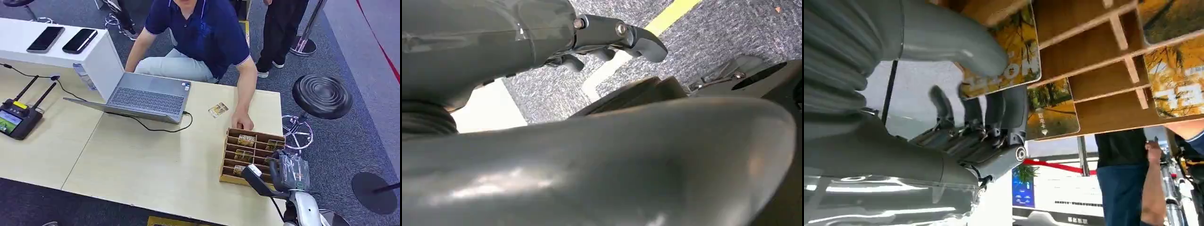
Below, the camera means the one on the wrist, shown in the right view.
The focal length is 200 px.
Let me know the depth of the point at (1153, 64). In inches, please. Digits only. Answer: 4.6
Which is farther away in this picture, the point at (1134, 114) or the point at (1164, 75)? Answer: point at (1134, 114)
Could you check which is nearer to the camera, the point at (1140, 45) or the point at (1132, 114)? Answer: point at (1140, 45)
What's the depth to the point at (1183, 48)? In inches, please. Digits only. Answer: 4.3
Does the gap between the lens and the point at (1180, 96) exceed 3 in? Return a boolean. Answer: true
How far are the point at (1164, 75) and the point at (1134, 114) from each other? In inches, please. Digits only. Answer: 1.6
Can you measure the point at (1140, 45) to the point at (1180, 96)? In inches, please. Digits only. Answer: 1.5
